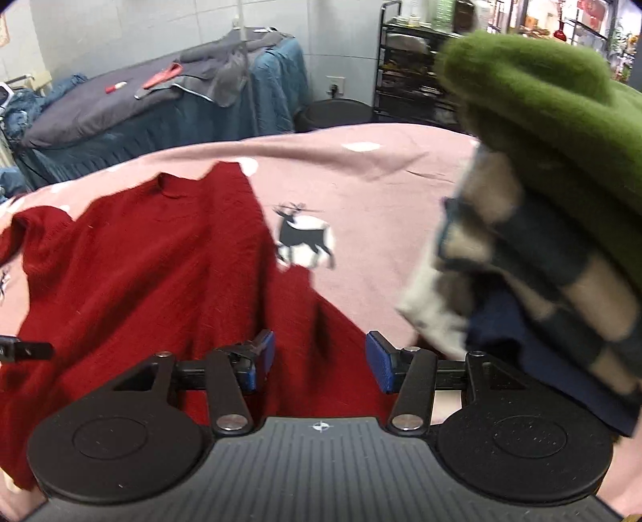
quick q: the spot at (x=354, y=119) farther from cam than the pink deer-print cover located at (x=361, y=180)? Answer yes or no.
yes

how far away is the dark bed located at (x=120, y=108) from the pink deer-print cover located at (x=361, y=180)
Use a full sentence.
The Euclidean distance from the pink deer-print cover located at (x=361, y=180) to the dark bed located at (x=120, y=108) measures 915 millimeters.

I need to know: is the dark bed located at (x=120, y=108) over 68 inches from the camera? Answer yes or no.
no

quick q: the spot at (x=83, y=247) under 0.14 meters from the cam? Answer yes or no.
no

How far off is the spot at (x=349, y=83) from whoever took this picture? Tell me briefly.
The spot at (x=349, y=83) is at a depth of 1226 millimeters.

